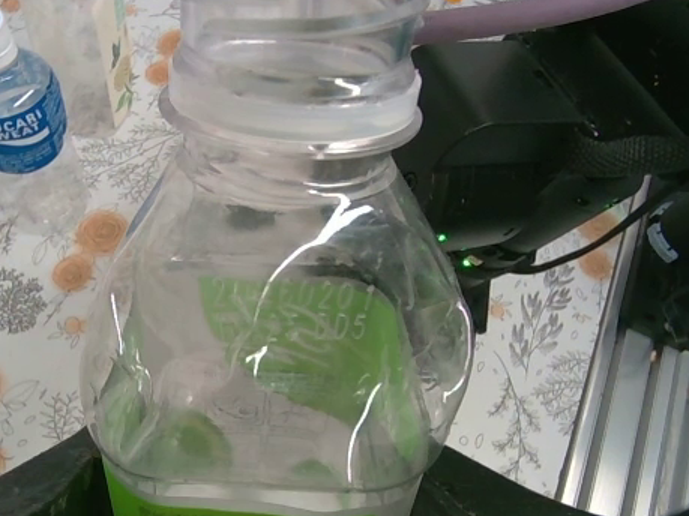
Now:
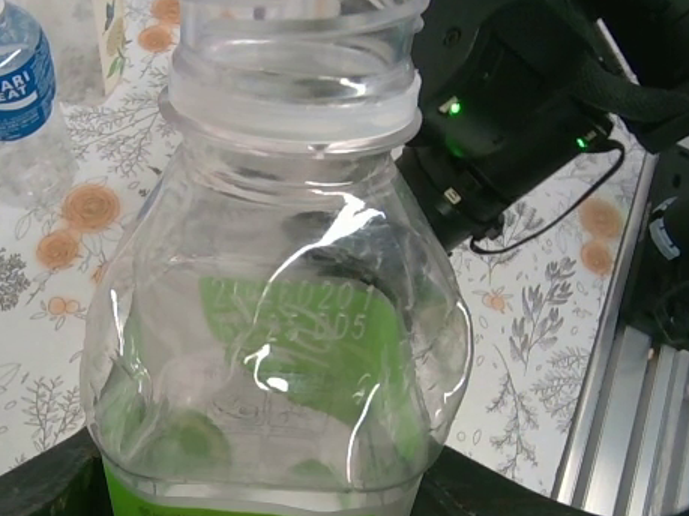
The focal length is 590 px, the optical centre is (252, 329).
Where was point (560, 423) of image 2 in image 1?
[562, 426]
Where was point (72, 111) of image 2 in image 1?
[85, 144]
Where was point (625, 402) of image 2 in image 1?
[627, 404]
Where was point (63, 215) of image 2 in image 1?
[77, 240]
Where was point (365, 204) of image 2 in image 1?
moved
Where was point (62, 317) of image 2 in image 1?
[76, 336]
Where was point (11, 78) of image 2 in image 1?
[24, 116]
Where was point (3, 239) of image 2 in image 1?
[22, 264]
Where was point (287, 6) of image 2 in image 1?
moved
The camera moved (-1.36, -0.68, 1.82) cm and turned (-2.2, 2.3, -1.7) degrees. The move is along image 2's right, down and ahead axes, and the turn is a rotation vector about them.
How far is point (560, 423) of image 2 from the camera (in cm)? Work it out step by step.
In image 1: (562, 426)
Lens distortion: small
With the camera's turn undone = (562, 426) rotated by (2.2, -2.3, 1.7) degrees = (528, 410)
Shift in x = 528 - 560 = -32 px
Pixels from centre = 528 - 252 = 276 px
Depth = (focal length · move right - pixels from centre · move ahead) / shift = (590 · (-1.36) - 276 · 1.82) / (-32) = (-802.4 - 502.32) / (-32) = -1304.72 / (-32) = 40.8 cm
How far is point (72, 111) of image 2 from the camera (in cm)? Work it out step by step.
In image 1: (85, 144)
Lens distortion: small
With the camera's turn undone = (85, 144) rotated by (2.2, -2.3, 1.7) degrees = (63, 111)
Shift in x = 63 - 72 = -9 px, too small to triangulate
Depth ≈ 45.3 cm
